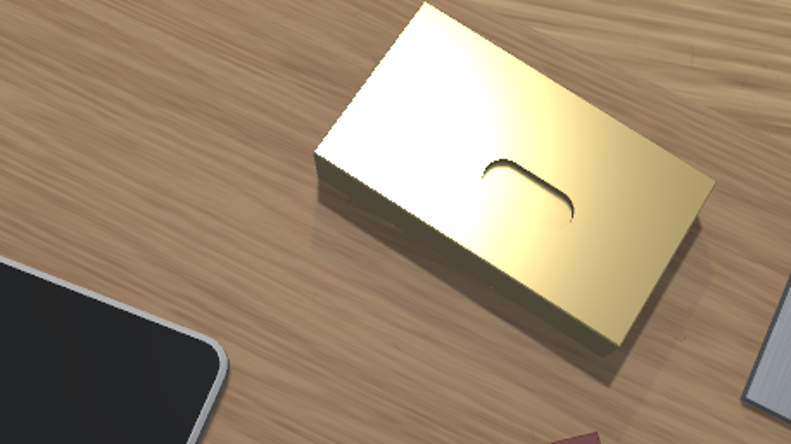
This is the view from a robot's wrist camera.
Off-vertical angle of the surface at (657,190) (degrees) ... 90
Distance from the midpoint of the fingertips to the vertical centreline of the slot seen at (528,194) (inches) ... 4
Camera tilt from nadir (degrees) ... 16
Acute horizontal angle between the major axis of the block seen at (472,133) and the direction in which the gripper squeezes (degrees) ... 34
